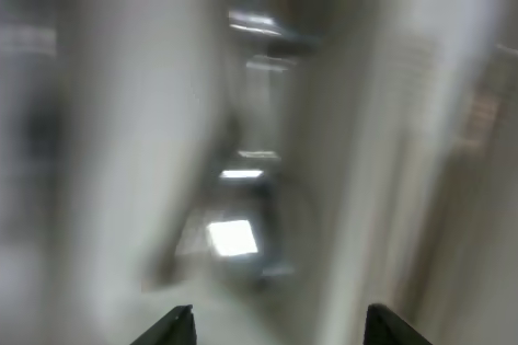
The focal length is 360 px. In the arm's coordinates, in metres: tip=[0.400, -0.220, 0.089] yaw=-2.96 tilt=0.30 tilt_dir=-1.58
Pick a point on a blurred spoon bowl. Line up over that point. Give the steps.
Blurred spoon bowl: pixel (232, 237)
Spot straight below the gripper: (271, 235)
Error right in the image ≈ -0.019 m
Error up in the image ≈ -0.001 m
Image right, in the arm's axes = (cos(yaw), sin(yaw)) = (cos(-2.96), sin(-2.96)) = (-0.984, -0.181)
Image up, in the arm's axes = (-sin(yaw), cos(yaw)) = (0.181, -0.984)
Move = error right × image right + error up × image up = -0.019 × (-0.984, -0.181) + (-0.001) × (0.181, -0.984) = (0.019, 0.004) m
Target = tip + move = (0.400, -0.220) + (0.019, 0.004) = (0.419, -0.216) m
Length of the move = √(0.019² + 0.004²) = 0.019 m
Lined up already (within 0.02 m)? 0.019 < 0.02, so yes
